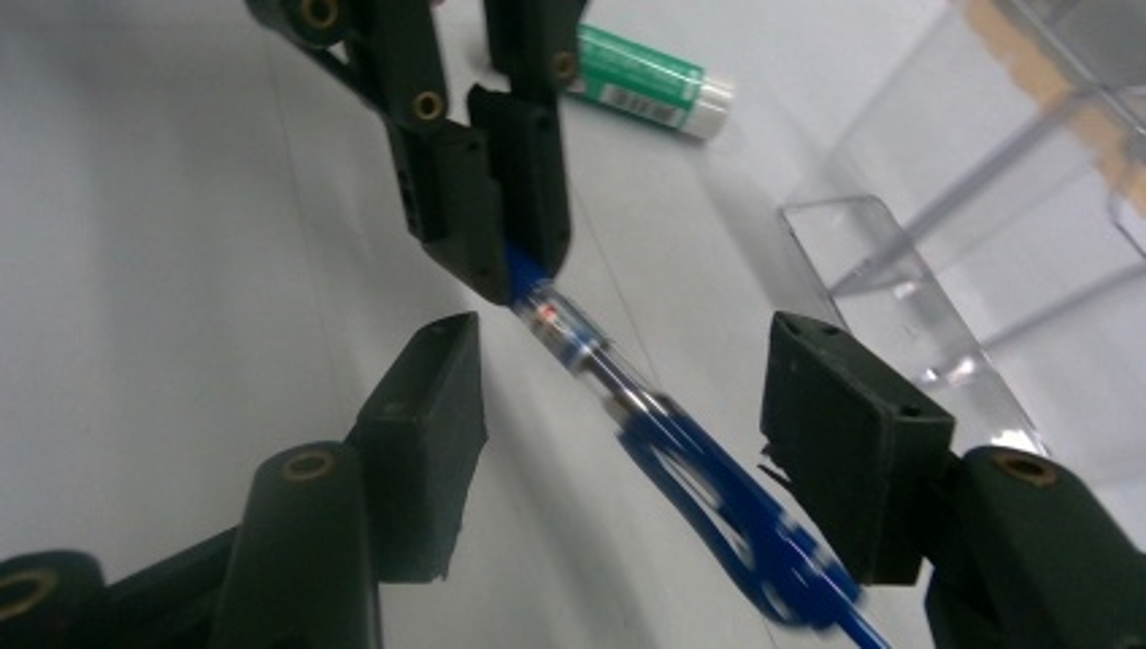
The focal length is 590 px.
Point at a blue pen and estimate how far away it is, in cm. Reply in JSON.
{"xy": [785, 571], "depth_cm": 8.9}
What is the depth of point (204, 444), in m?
0.144
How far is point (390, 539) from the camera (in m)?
0.073
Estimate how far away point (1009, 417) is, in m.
0.212
